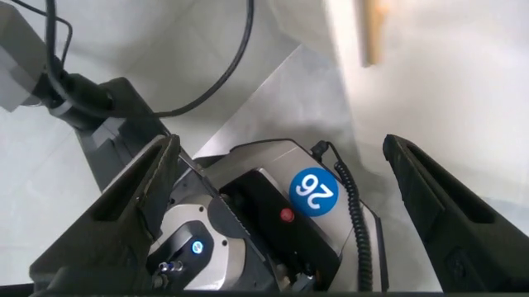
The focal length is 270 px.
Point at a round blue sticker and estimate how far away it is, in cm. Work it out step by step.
Position in the image: (312, 192)
Endpoints: (289, 192), (338, 192)
Apparent size = 338 - 289 = 49 px
Physical size ≈ 9.4 cm
Depth = focal length × physical size / apparent size = 270 × 9.4 / 49 = 51.8 cm
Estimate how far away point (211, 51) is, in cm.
75.3
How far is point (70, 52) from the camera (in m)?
0.56
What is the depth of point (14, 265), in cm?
75.6
